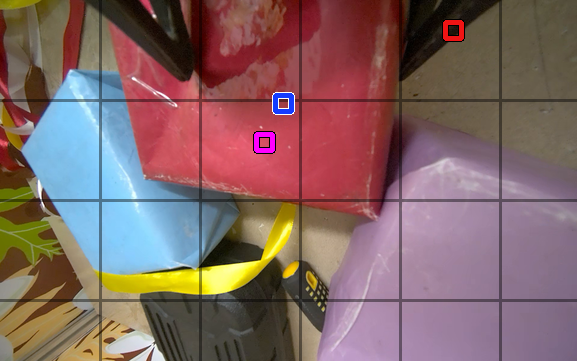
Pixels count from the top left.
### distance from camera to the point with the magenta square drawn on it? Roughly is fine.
roughly 3 inches

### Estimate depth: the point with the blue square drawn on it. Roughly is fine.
roughly 3 inches

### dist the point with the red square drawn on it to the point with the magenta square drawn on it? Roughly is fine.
roughly 3 inches

